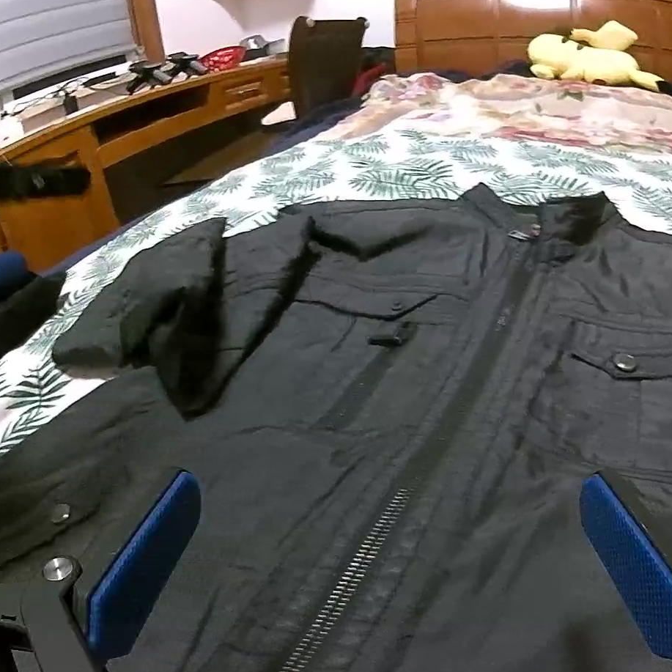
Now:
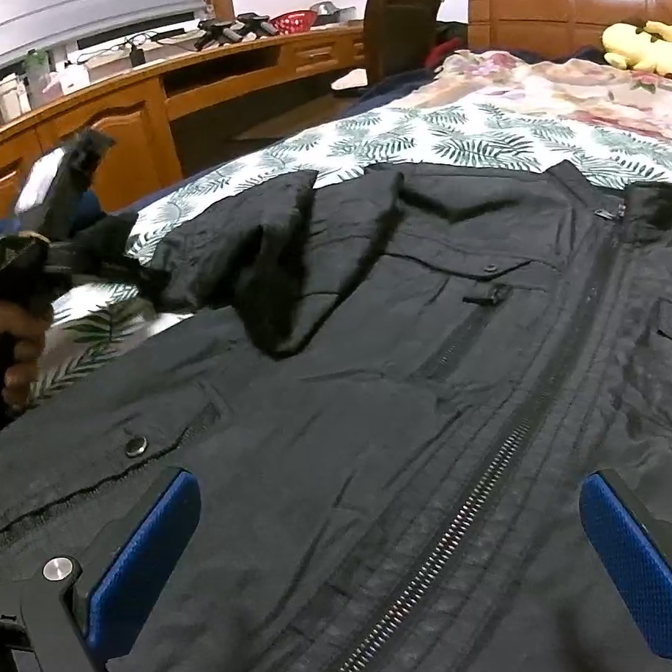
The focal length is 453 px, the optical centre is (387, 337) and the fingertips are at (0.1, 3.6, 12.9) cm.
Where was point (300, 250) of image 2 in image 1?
[215, 302]
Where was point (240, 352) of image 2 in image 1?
[152, 414]
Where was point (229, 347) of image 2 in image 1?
[143, 410]
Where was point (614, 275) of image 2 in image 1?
[528, 299]
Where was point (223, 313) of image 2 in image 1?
[141, 373]
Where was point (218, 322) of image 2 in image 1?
[133, 385]
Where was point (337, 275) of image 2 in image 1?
[244, 328]
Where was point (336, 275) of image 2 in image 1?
[243, 328]
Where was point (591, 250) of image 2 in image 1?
[503, 275]
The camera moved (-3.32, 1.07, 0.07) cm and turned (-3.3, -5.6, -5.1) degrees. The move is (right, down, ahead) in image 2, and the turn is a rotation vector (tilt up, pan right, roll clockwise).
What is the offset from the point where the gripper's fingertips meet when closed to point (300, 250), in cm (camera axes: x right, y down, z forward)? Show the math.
In image 1: (215, 302)
Lens distortion: too large to triangulate
Estimated depth ≈ 33.2 cm
Right of the camera ≈ -6.5 cm
Down from the camera ≈ -6.6 cm
From the fingertips = (right, down, depth) - fingertips = (-6.5, -6.6, 33.2) - (0.1, 3.6, 12.9) = (-6.6, -10.2, 20.3) cm
If I closed now, would that point be between the fingertips? no
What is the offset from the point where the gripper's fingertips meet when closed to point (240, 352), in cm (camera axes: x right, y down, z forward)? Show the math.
In image 1: (152, 414)
Lens distortion: too large to triangulate
Estimated depth ≈ 26.7 cm
Right of the camera ≈ -9.0 cm
Down from the camera ≈ 0.9 cm
From the fingertips = (right, down, depth) - fingertips = (-9.0, 0.9, 26.7) - (0.1, 3.6, 12.9) = (-9.1, -2.7, 13.8) cm
If I closed now, would that point be between the fingertips? no
